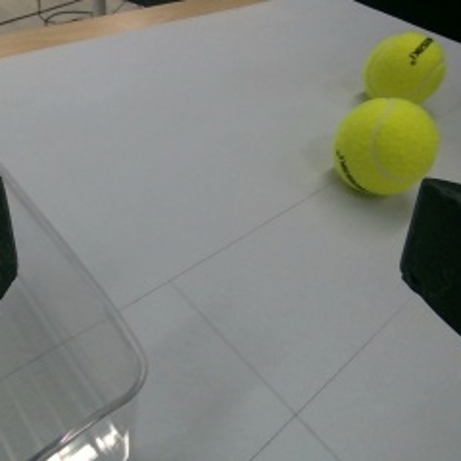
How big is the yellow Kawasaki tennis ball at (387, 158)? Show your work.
Real span ≈ 6.2 cm
Edge pixels: (387, 98), (387, 194)
Apparent span = 194 - 98 = 96 px
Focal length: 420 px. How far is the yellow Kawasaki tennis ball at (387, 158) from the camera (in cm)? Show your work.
Depth = focal length · real span / apparent span = 420 · 6.2 / 96 = 27.1 cm
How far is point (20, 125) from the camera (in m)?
0.311
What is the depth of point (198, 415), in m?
0.179
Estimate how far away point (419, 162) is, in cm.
26.2
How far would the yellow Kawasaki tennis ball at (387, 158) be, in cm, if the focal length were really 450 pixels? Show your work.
Depth = focal length · real span / apparent span = 450 · 6.2 / 96 = 29.1 cm
